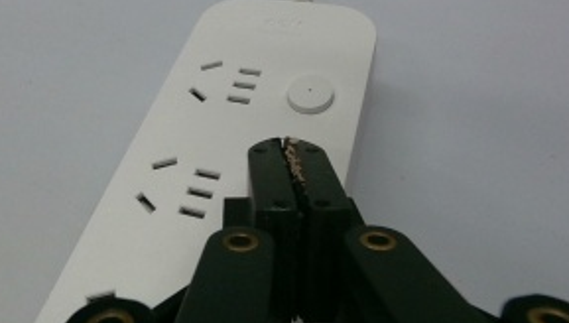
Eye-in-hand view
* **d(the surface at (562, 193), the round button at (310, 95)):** 0.090 metres.
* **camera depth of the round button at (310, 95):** 0.134 metres.
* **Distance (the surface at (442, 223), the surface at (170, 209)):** 0.088 metres.
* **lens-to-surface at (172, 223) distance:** 0.115 metres.
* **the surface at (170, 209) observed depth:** 0.117 metres.
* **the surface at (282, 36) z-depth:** 0.153 metres.
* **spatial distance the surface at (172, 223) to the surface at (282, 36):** 0.078 metres.
